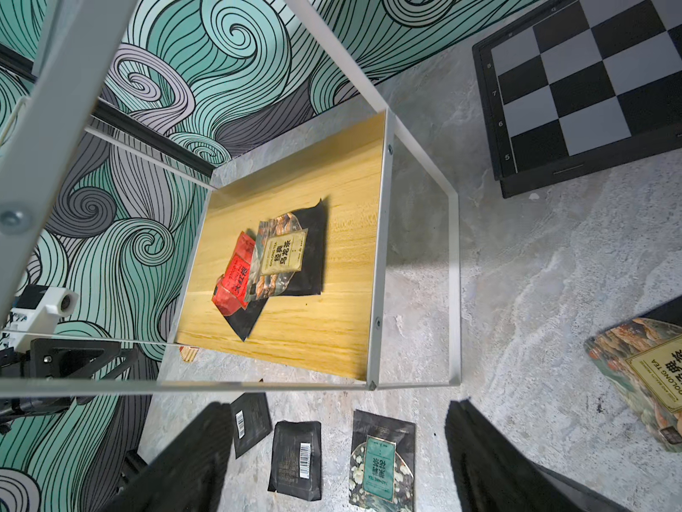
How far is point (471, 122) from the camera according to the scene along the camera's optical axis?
0.36 meters

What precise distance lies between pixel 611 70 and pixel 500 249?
167mm

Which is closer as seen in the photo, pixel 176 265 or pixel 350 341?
pixel 350 341

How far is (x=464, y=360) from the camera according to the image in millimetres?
297

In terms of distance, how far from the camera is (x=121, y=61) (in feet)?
1.86

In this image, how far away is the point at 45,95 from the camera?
0.08 metres

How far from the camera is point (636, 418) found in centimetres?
22.0

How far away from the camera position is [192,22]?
47.8 cm

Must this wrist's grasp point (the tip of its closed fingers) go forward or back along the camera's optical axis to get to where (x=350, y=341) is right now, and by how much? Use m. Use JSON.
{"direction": "forward", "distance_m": 0.097}

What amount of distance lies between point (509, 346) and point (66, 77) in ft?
1.10

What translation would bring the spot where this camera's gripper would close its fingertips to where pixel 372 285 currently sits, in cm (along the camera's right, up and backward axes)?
(2.3, 3.1, -9.9)

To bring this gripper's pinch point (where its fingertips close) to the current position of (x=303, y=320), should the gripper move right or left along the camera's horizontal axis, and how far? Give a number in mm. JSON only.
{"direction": "left", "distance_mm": 27}

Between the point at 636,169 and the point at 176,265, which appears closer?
the point at 636,169

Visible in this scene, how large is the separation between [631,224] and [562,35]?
0.18 m

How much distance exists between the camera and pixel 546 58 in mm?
288

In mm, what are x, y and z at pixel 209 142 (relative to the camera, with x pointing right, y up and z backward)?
(-355, 286, -760)

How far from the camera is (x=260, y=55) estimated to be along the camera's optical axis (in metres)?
0.52

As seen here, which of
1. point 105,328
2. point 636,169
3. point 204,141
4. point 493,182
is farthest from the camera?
point 204,141

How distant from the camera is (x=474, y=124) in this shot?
0.36 meters

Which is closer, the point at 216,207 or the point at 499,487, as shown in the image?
the point at 499,487

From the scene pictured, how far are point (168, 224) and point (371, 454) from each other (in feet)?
2.47

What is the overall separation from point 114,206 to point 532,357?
2.879 feet

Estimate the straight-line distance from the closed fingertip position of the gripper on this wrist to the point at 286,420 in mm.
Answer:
372

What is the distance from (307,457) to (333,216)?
0.31m

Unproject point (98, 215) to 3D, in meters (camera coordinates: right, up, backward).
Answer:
(-0.584, 0.091, -0.672)

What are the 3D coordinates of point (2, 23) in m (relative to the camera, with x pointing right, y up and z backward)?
(-0.646, 0.412, -0.524)

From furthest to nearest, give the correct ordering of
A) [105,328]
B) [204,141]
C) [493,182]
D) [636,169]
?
[204,141] → [105,328] → [493,182] → [636,169]
